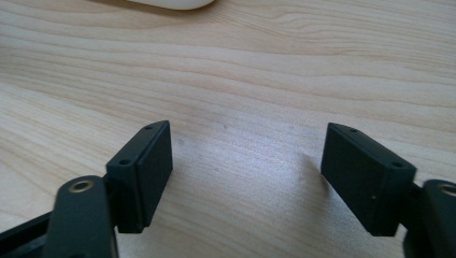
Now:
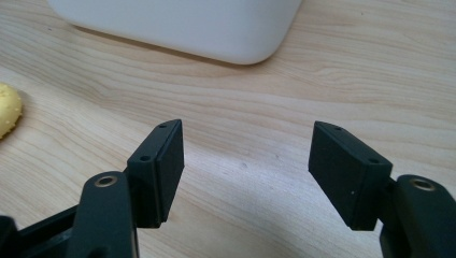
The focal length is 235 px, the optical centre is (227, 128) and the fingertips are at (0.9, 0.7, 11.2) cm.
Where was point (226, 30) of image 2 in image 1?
out of view
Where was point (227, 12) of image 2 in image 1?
out of view
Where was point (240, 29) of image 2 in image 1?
out of view
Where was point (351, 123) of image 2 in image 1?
[319, 79]
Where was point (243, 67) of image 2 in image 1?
[182, 13]
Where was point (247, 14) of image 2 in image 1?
out of view
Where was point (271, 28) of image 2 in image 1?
out of view
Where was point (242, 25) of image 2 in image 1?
out of view
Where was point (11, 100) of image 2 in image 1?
out of view
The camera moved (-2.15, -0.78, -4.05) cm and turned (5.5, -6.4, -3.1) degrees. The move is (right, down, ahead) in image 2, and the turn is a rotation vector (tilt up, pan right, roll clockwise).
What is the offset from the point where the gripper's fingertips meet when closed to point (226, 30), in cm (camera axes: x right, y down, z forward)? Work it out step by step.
In image 1: out of view, so can't triangulate
Depth by eye: about 17.0 cm
Right of the camera = (x - centre x) * depth / focal length = (226 - 227) * 17.0 / 235 = -0.1 cm
Down from the camera = (y - centre y) * depth / focal length = (30 - 128) * 17.0 / 235 = -7.1 cm
From the fingertips = (right, down, depth) - fingertips = (-0.1, -7.1, 17.0) - (0.9, 0.7, 11.2) = (-1.0, -7.8, 5.8) cm
Between the fingers? no
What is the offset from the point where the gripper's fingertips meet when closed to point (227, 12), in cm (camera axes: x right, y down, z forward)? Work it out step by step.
In image 1: out of view, so can't triangulate
Depth by eye: about 15.8 cm
Right of the camera = (x - centre x) * depth / focal length = (227 - 227) * 15.8 / 235 = 0.0 cm
Down from the camera = (y - centre y) * depth / focal length = (12 - 128) * 15.8 / 235 = -7.8 cm
From the fingertips = (right, down, depth) - fingertips = (0.0, -7.8, 15.8) - (0.9, 0.7, 11.2) = (-0.9, -8.5, 4.6) cm
Between the fingers? no
